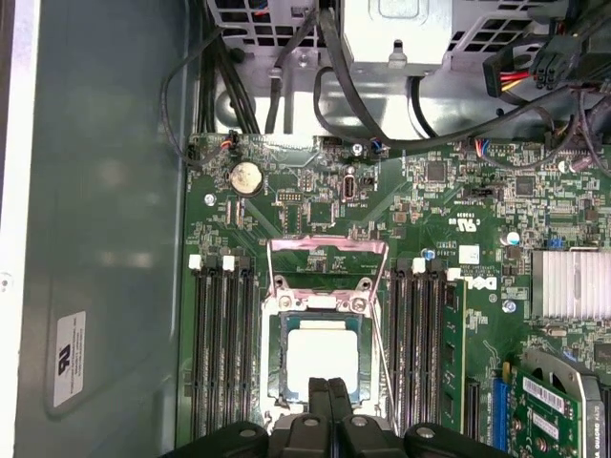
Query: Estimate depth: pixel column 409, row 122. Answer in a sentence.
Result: The camera sees pixel column 409, row 122 at a depth of 26 centimeters.
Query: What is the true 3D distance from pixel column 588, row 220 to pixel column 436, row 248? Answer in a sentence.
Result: The straight-line distance between pixel column 588, row 220 and pixel column 436, row 248 is 10 centimeters.
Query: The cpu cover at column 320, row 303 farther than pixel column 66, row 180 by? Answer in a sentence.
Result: The depth of the cpu cover at column 320, row 303 minus the depth of pixel column 66, row 180 comes out to 12 centimeters.
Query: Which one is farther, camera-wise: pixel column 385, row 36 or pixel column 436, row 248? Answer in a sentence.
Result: Between pixel column 385, row 36 and pixel column 436, row 248, the more distant from the lens is pixel column 436, row 248.
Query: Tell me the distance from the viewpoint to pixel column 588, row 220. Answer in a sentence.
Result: The photo places pixel column 588, row 220 at a depth of 24 centimeters.
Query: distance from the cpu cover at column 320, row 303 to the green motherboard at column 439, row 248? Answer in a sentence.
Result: The green motherboard at column 439, row 248 lies at a distance from the cpu cover at column 320, row 303 of about 8 centimeters.
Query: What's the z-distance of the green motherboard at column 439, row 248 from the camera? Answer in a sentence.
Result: From the lens, the green motherboard at column 439, row 248 is about 24 centimeters away.
